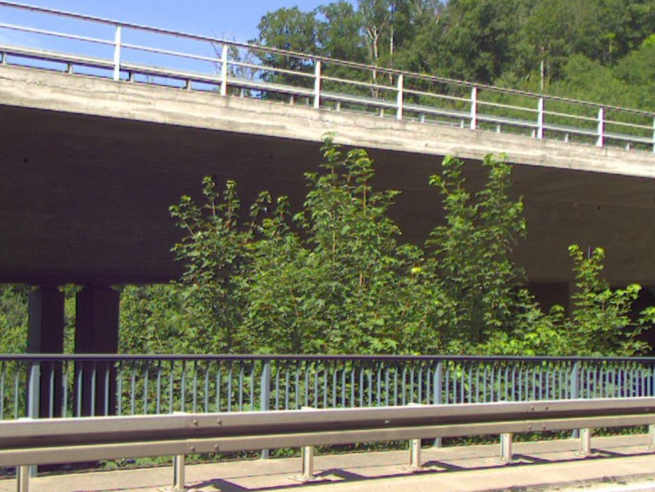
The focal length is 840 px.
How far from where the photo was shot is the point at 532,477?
8044 millimetres

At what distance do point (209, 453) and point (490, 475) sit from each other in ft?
8.27

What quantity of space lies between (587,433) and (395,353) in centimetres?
257

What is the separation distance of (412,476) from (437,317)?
5350 mm

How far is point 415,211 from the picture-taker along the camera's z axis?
25.9 meters

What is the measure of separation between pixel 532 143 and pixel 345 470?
1634 centimetres

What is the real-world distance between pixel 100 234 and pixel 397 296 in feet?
30.3

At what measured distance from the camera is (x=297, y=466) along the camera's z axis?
7.30m

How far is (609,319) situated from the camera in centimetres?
1401

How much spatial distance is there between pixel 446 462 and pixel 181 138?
38.9 ft

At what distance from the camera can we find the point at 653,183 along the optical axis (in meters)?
28.8

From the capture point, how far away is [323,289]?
37.7 ft

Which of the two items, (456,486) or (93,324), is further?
(93,324)

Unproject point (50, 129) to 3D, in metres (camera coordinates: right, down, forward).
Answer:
(-5.69, -2.36, 16.76)

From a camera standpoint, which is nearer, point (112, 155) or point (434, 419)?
point (434, 419)

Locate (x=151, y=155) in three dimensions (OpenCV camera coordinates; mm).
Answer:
(-4209, -2104, 19804)

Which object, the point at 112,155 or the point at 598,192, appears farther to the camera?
the point at 598,192

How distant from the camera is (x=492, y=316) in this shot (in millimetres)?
12607

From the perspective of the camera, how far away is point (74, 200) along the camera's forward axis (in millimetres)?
19035

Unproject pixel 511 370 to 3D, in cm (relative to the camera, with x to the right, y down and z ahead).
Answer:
(248, 170, 1239)

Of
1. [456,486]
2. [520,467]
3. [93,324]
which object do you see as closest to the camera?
[456,486]

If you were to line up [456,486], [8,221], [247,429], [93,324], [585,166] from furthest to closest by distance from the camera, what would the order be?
1. [93,324]
2. [585,166]
3. [8,221]
4. [456,486]
5. [247,429]

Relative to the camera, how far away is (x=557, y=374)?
12.7m
